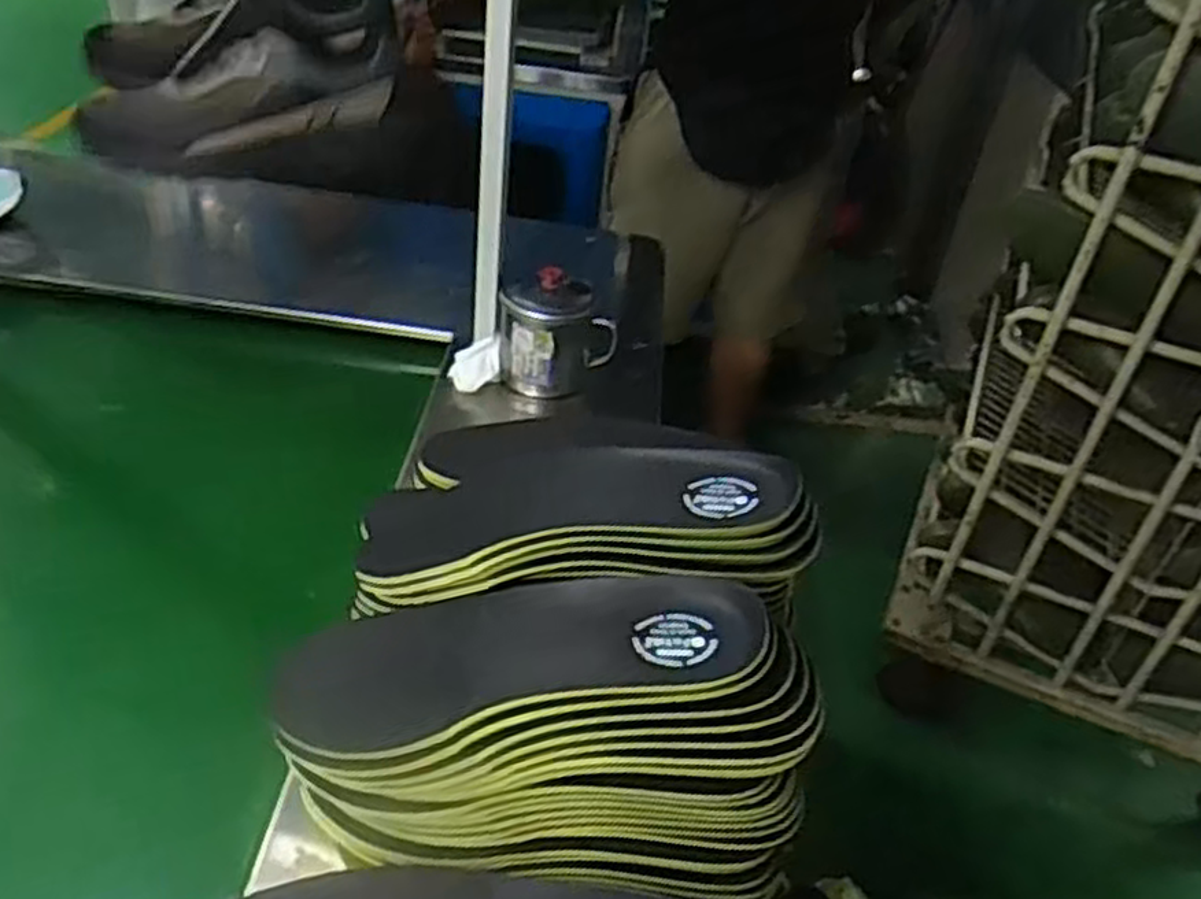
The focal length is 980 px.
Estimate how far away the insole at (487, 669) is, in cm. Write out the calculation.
Endpoints: (271, 707), (770, 616)
Real size ≈ 27.0 cm
Size in the image = √((770 − 271)² + (707 − 616)²) = 507 px
Depth = focal length × real size ÷ size in the image = 980 × 27.0 ÷ 507 = 52.2 cm
